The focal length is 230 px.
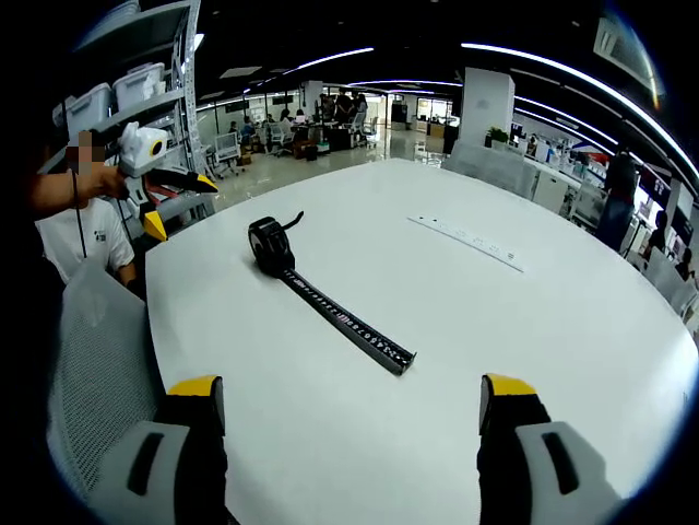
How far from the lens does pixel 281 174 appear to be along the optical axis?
3.378 metres

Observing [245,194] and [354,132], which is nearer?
[245,194]

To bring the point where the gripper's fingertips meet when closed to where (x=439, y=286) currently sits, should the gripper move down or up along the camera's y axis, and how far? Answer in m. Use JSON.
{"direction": "up", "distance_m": 0.036}

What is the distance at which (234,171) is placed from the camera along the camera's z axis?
3582mm

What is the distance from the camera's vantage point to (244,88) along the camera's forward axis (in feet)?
13.440

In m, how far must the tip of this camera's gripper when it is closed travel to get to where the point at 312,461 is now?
0.132

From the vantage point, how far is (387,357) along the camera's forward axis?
0.245 m

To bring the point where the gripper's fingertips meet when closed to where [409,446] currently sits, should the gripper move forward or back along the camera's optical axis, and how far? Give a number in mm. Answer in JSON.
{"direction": "forward", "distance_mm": 47}

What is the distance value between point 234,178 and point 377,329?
418.5 centimetres

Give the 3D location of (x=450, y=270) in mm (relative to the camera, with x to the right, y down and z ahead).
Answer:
(172, 1, 382)

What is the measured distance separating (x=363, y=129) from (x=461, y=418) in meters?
5.900

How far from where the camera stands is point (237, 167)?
3.863 meters

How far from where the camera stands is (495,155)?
83.3 cm

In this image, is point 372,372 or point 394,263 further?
point 394,263

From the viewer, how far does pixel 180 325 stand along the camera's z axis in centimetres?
28.2

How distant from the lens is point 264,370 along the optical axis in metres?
0.241

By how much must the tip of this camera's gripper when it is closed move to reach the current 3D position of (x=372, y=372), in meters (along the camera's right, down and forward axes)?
(0.019, 0.054, 0.118)

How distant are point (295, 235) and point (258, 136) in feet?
18.621

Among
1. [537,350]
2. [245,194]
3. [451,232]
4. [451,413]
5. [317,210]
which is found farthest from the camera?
[245,194]

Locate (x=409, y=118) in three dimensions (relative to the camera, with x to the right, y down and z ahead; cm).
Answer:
(151.6, -409.9, 516.5)

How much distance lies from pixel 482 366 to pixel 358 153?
4.867 meters

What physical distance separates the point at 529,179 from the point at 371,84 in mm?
6334

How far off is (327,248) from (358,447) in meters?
0.339

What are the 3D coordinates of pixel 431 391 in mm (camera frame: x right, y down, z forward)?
(87, 134, 220)

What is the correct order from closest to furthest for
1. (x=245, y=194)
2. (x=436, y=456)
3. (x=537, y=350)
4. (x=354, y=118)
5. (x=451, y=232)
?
(x=436, y=456), (x=537, y=350), (x=451, y=232), (x=245, y=194), (x=354, y=118)

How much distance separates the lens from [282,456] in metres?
0.163

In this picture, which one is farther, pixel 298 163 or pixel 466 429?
pixel 298 163
